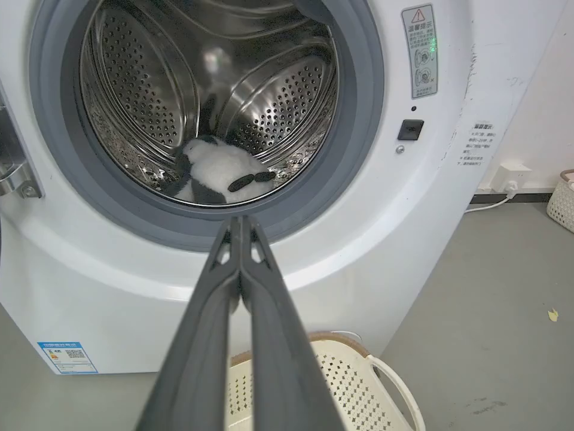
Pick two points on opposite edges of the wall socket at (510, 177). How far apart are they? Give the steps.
Physical size ~ 10.9 cm
Opposite edges: (503, 192), (518, 162)
Size in the image = sqrt((518 - 503)**2 + (192 - 162)**2) = 34 px
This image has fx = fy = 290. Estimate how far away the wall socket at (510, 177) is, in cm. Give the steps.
Distance from the camera = focal length * physical size / size in the image = 290 * 10.9 / 34 = 93.0 cm
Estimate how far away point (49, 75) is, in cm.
25.4
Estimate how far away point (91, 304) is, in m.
0.41
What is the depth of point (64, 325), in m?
0.44
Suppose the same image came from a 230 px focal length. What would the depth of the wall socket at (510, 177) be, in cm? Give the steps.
Distance from the camera = focal length * physical size / size in the image = 230 * 10.9 / 34 = 73.7 cm
